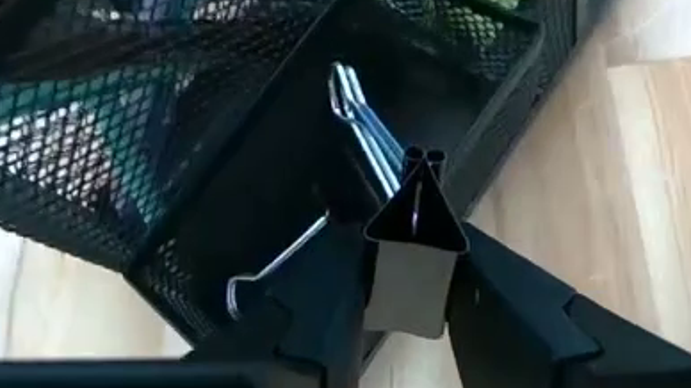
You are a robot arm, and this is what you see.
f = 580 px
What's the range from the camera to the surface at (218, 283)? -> 14.5 centimetres
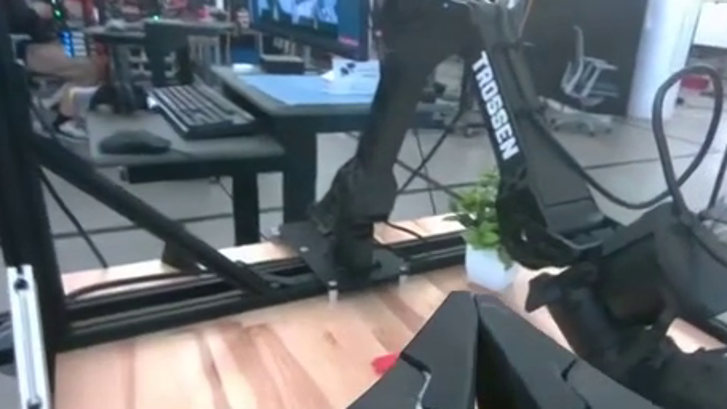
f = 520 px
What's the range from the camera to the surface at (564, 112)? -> 563.9 centimetres
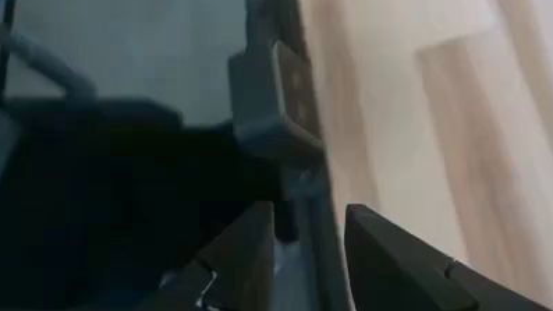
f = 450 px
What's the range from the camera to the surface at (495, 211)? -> 20.0 centimetres
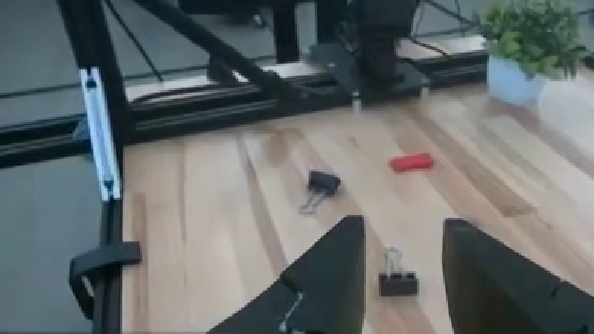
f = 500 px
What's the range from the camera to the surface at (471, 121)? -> 65.0 centimetres
